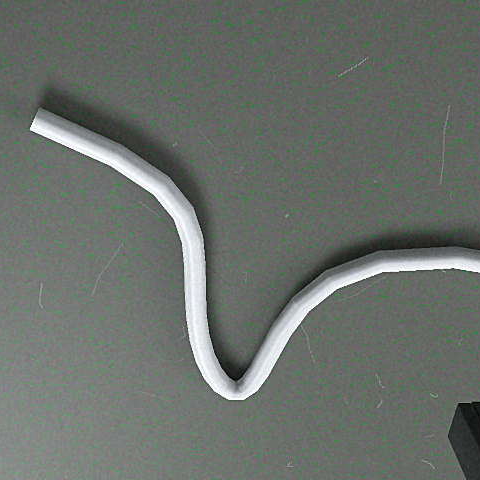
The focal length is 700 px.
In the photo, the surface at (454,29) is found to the right of the gripper.
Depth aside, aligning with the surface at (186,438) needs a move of 1 cm right and 11 cm down.
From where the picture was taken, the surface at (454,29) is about 19 cm away.
